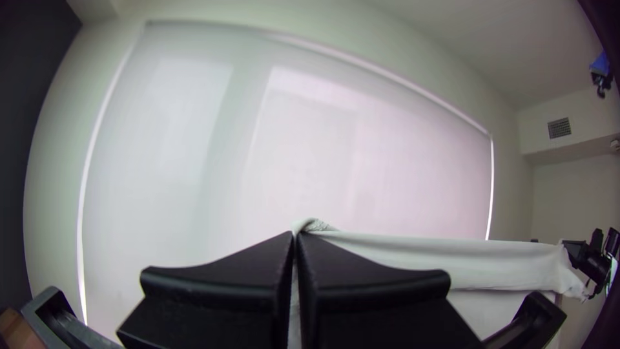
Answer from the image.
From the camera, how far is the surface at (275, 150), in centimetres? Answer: 65.0 centimeters
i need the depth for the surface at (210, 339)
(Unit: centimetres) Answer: 3.0 centimeters
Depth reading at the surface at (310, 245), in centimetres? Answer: 8.0 centimeters
